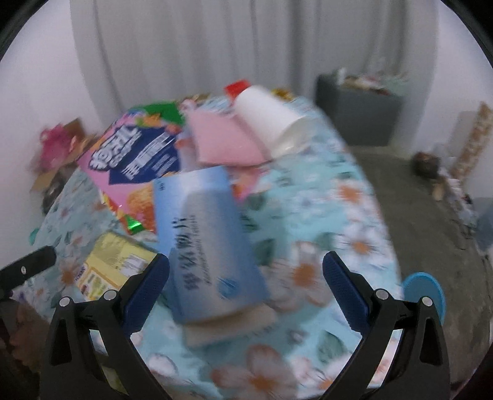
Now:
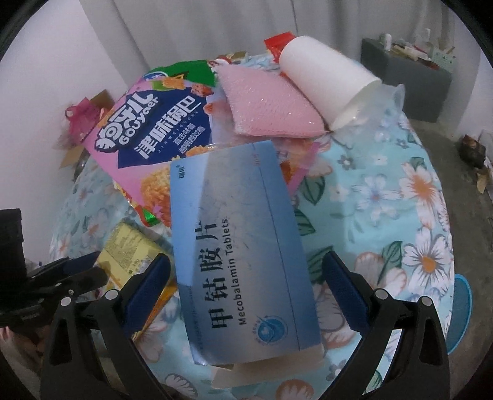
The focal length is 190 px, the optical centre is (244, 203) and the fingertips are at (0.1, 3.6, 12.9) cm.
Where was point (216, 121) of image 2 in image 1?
[184, 153]
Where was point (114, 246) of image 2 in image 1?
[100, 249]
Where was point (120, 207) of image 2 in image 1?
[103, 221]
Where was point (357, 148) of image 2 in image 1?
[293, 170]
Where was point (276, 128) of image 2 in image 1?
[229, 158]
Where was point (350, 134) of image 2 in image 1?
[287, 161]
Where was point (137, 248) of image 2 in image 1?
[123, 249]
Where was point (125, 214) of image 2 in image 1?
[108, 226]
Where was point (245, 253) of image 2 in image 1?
[211, 246]
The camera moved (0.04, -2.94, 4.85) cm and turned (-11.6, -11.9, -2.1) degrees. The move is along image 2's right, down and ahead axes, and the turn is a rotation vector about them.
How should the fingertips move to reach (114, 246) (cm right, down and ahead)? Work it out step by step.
Match in image 1: (100, 249)
Lens distortion: too large to triangulate
Depth by eye ≈ 14.1 cm
Right of the camera ≈ -12.0 cm
Down from the camera ≈ 4.0 cm
Offset = (right, down, depth) - fingertips = (-12.0, 4.0, 14.1) - (0.1, 3.6, 12.9) = (-12.1, 0.4, 1.2) cm
Between the fingers? no
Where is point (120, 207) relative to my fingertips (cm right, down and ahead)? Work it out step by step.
Match in image 1: (103, 221)
Lens distortion: too large to triangulate
Depth by eye ≈ 18.0 cm
Right of the camera ≈ -14.0 cm
Down from the camera ≈ 0.5 cm
Offset = (right, down, depth) - fingertips = (-14.0, 0.5, 18.0) - (0.1, 3.6, 12.9) = (-14.1, -3.1, 5.1) cm
Between the fingers? no
